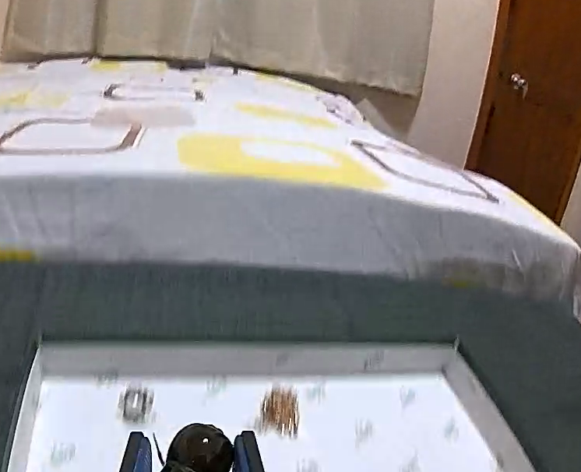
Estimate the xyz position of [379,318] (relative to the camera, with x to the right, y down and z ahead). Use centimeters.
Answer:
(9.1, 8.0, 47.7)

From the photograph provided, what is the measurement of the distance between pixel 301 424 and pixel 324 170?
36.8 centimetres

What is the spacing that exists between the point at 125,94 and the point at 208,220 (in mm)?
648

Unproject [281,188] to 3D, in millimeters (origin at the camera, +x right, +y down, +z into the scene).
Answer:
(-9, -52, 534)

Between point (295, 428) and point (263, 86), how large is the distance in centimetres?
132.5

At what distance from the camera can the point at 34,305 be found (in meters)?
0.384

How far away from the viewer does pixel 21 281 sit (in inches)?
16.44

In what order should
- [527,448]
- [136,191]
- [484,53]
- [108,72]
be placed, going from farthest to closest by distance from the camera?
1. [484,53]
2. [108,72]
3. [136,191]
4. [527,448]

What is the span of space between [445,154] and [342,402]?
2070mm

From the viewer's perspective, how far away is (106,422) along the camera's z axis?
10.40 inches

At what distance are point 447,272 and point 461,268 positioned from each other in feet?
0.076

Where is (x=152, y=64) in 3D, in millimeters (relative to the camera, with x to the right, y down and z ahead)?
(-470, -644, 1633)

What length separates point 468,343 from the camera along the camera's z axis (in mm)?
458

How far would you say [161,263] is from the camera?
0.493 metres

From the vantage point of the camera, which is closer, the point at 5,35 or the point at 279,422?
the point at 279,422

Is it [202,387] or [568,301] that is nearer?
[202,387]

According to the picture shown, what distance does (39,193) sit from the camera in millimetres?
472

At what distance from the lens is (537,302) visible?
62.2 cm

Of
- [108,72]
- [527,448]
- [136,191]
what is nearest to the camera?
[527,448]

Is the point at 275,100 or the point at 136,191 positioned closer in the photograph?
the point at 136,191

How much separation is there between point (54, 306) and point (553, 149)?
2.570m

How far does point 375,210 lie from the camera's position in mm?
562

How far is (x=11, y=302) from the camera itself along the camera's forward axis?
379 millimetres
